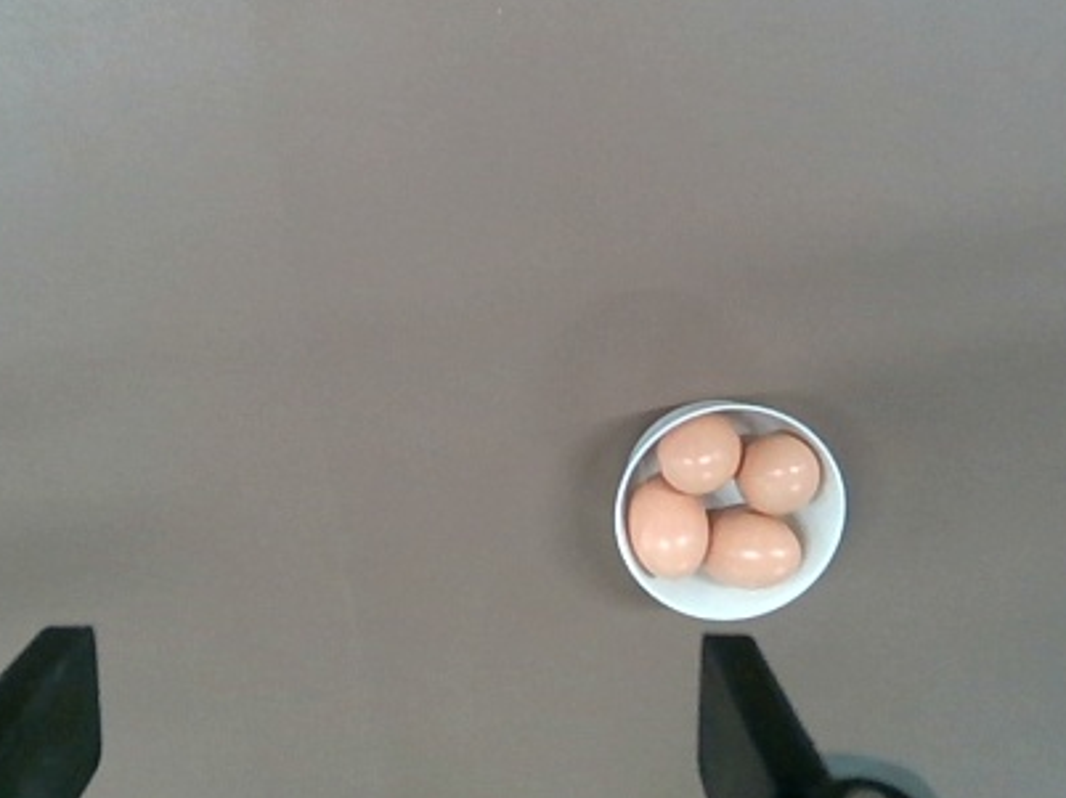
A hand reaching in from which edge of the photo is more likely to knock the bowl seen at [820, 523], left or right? Right
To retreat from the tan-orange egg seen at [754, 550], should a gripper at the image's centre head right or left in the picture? Left
